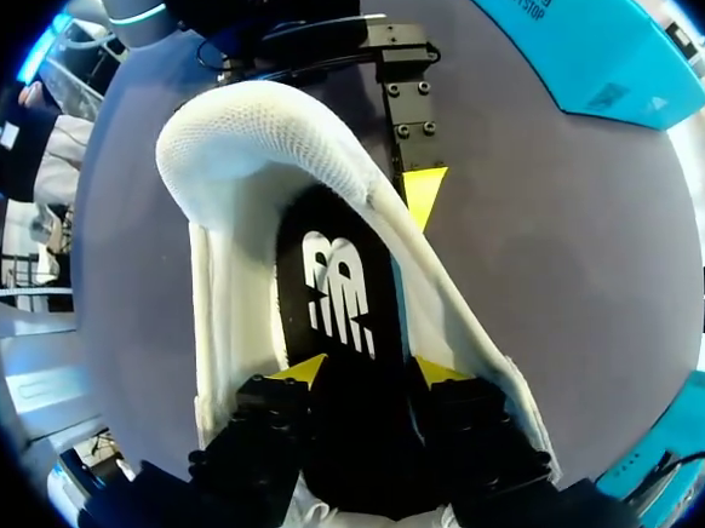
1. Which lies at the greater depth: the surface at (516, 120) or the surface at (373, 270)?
The surface at (516, 120).
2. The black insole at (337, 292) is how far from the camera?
11.6 cm.
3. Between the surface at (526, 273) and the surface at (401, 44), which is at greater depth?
The surface at (526, 273).
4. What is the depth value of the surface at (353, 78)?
16.0 cm.
